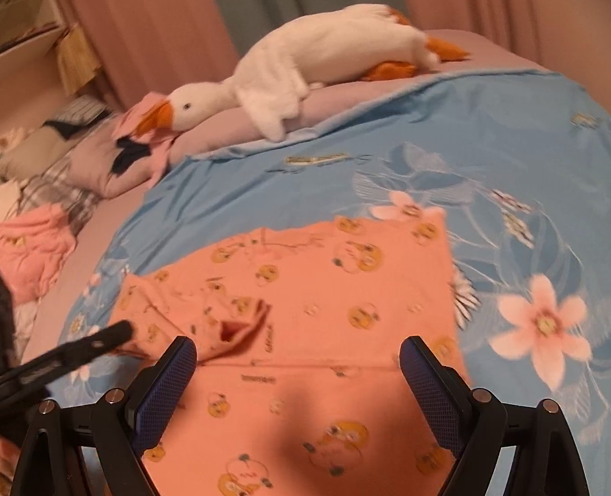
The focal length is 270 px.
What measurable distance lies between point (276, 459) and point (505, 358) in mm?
200

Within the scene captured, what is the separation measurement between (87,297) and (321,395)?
0.493 meters

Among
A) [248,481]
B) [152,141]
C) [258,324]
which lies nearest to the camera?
[248,481]

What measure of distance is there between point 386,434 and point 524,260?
0.700 ft

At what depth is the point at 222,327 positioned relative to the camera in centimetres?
25.9

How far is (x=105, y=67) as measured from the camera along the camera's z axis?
1.033 meters

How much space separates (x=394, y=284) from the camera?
244 millimetres

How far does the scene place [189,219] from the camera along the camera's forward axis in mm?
438

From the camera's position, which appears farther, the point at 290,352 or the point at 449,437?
the point at 290,352

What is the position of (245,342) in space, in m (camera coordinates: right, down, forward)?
(-0.057, 0.090, 0.249)

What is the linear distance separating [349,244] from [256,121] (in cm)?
40.4

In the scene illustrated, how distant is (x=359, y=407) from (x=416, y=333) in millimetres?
76

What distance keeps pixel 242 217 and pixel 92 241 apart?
1.779 ft

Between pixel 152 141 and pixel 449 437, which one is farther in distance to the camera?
pixel 152 141

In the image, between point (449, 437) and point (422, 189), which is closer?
point (449, 437)

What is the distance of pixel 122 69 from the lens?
1.071 meters

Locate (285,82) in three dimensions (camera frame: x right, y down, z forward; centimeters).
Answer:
(-4.1, -35.6, 51.1)

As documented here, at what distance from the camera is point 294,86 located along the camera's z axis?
51.1 cm

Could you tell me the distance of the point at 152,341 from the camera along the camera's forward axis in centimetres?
26.1

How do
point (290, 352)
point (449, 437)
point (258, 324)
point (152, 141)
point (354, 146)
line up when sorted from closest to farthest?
point (449, 437) < point (290, 352) < point (258, 324) < point (354, 146) < point (152, 141)

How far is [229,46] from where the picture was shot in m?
1.079

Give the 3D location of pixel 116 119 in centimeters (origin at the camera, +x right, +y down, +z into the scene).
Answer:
(-81.1, -57.3, 89.3)

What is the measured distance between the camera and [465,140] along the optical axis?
1.254ft
